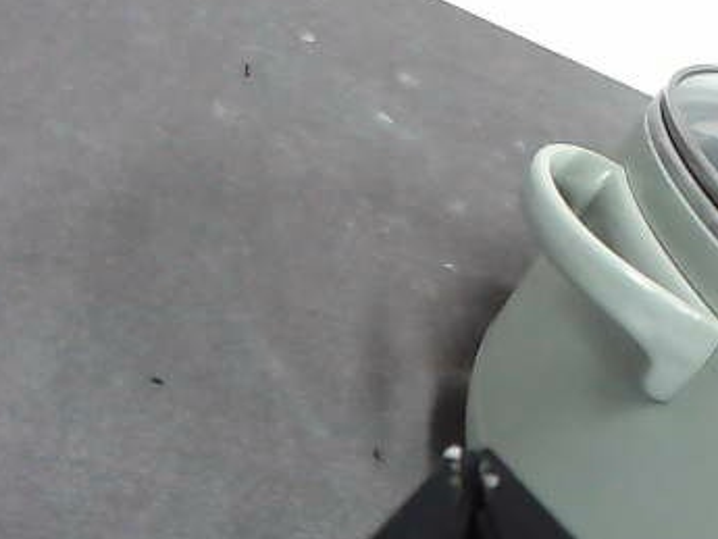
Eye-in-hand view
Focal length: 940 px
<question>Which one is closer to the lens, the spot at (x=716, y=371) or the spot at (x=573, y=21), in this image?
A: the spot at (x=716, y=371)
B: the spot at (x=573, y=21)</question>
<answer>A</answer>
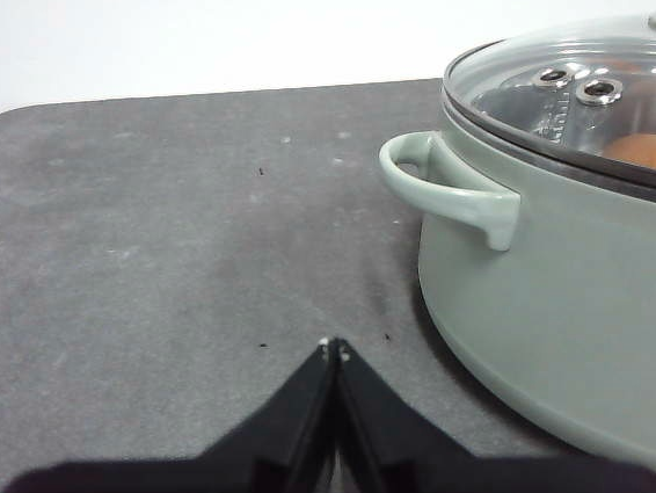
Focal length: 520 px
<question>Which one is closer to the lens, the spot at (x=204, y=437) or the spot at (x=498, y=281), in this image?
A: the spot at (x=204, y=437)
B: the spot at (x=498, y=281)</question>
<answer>B</answer>
